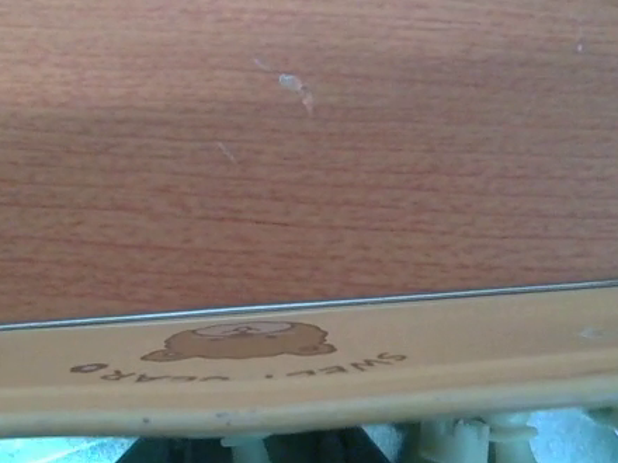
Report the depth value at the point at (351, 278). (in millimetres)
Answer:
The point at (351, 278) sits about 102 mm away.
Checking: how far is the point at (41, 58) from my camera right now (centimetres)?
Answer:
Around 9.6 cm.
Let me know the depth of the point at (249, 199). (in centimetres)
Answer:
I'd say 10.0 cm.
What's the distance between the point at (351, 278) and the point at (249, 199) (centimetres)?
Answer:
The distance is about 2.4 cm.
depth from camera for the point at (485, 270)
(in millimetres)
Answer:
That's 105 mm.
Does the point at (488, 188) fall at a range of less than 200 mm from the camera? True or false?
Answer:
True.
